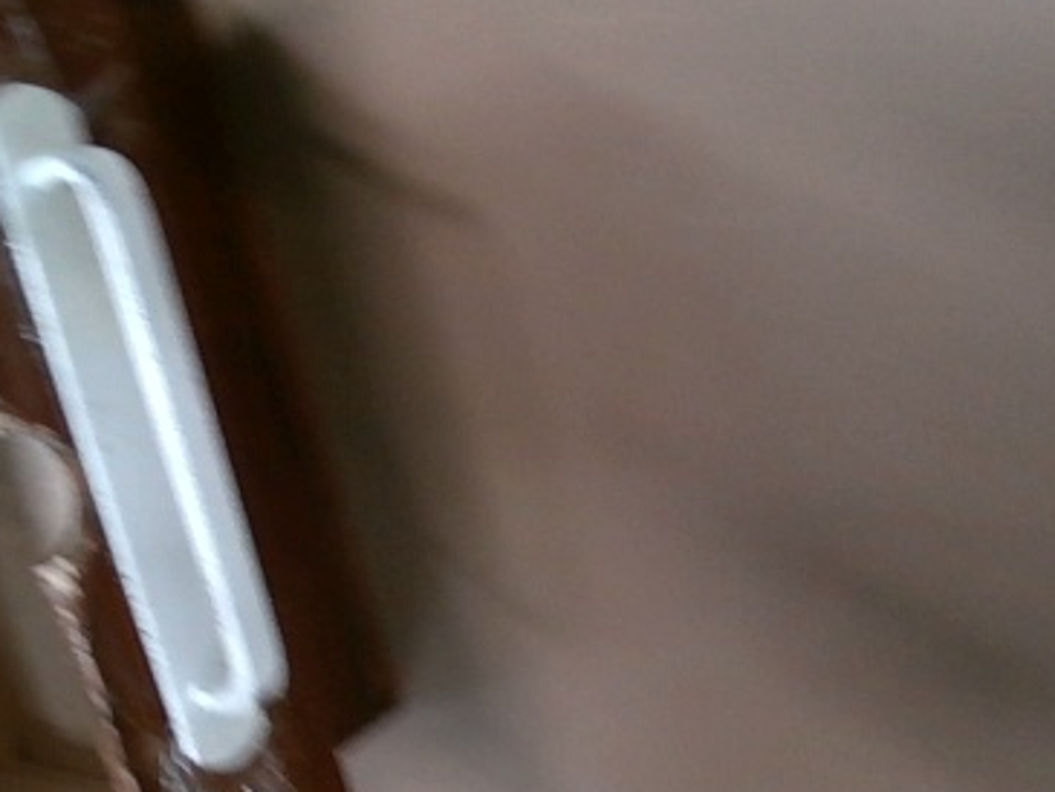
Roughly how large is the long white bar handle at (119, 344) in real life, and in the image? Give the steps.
Physical size ≈ 22.5 cm
Endpoints: (33, 87), (258, 755)
Size in pixels = sqrt((258 - 33)^2 + (755 - 87)^2) = 705 px
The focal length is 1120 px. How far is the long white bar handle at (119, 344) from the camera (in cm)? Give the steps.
Distance = focal length * physical size / size in pixels = 1120 * 22.5 / 705 = 35.7 cm
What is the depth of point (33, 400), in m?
0.323
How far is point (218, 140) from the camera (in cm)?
48.0
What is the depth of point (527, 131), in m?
0.379
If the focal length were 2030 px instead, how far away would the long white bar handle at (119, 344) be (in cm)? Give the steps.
Distance = focal length * physical size / size in pixels = 2030 * 22.5 / 705 = 64.8 cm
